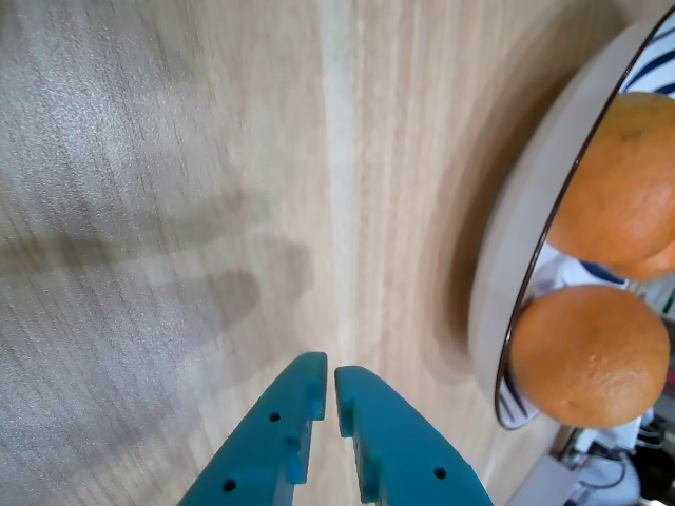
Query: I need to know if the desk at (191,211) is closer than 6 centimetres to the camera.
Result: No.
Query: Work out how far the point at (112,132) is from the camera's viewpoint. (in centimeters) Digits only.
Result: 8.5
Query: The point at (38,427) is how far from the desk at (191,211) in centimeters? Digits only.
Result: 7.3
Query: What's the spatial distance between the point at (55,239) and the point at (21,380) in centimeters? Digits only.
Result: 3.9
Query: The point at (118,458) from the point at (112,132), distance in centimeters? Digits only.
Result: 10.0
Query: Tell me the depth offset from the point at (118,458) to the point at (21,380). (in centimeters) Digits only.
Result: -2.5
